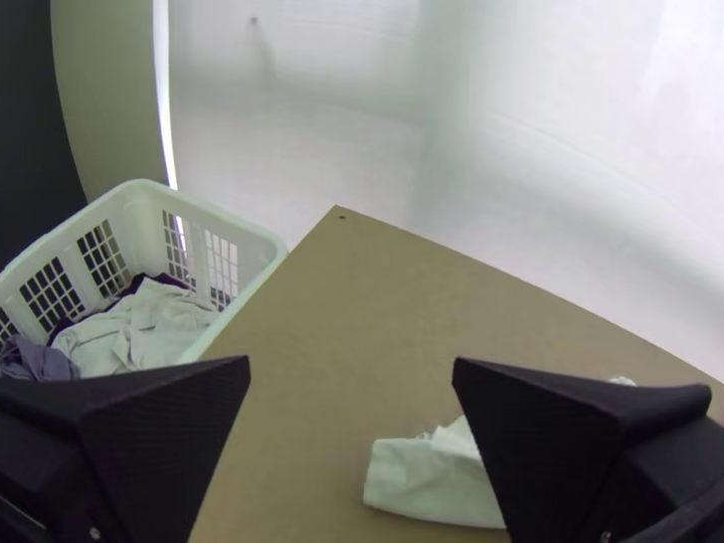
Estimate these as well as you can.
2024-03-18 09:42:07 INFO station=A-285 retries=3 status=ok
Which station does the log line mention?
A-285
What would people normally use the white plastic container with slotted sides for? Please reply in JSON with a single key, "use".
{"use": "holding and carrying laundry"}
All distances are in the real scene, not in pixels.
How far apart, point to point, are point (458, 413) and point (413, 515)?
Best guess: 12.2 cm.
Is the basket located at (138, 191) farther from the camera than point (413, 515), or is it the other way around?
The basket located at (138, 191) is deeper.
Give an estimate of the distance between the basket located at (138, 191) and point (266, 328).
Approximately 43.3 cm.
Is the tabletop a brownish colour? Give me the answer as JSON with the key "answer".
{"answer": "yes"}
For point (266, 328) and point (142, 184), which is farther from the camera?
I think point (142, 184).
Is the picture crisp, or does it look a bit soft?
A bit soft
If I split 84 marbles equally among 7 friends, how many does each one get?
Each friend gets 12 marbles.
